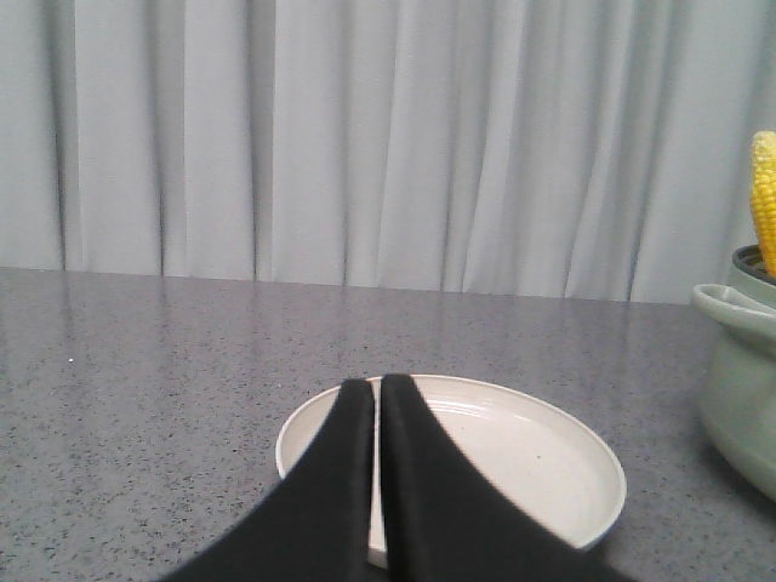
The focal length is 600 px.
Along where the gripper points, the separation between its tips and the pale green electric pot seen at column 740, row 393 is 194 mm.
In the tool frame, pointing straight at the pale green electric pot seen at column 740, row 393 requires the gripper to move down.
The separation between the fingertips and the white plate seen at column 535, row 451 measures 299 mm.
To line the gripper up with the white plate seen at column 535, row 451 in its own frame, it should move 107 mm to the right and 181 mm down.
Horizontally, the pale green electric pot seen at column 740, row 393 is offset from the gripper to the right.
